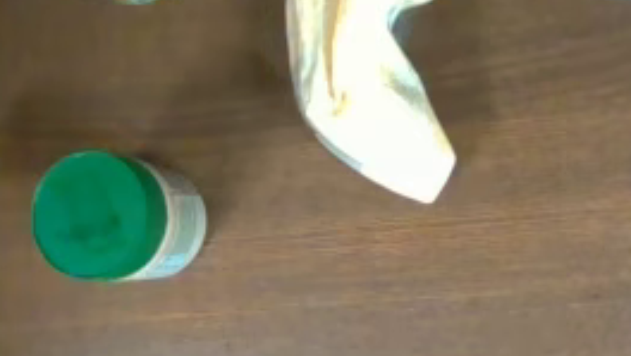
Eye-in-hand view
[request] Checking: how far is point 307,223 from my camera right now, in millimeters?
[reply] approximately 451 mm
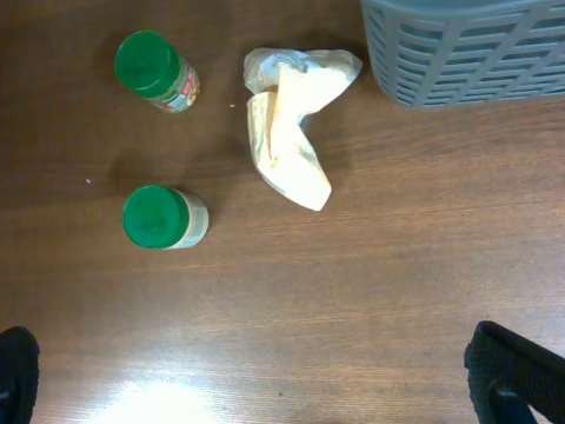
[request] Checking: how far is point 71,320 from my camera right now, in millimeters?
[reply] approximately 494 mm
